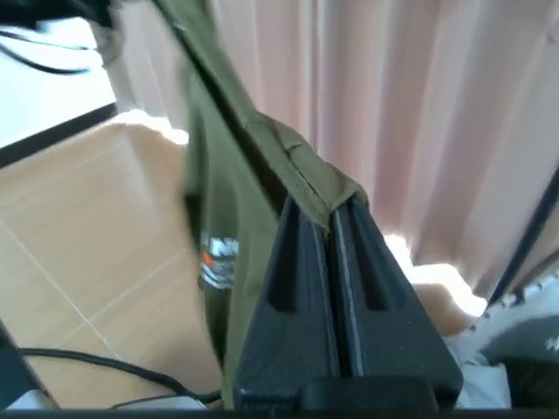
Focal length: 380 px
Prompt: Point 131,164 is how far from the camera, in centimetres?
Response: Around 165.7 cm.

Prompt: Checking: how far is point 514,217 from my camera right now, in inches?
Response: Its depth is about 33.0 in.

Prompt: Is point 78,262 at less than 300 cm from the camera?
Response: Yes

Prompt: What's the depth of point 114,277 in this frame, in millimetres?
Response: Roughly 1235 mm.

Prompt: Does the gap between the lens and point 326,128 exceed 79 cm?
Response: Yes

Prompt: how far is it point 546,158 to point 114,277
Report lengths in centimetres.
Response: They're about 122.9 cm apart.

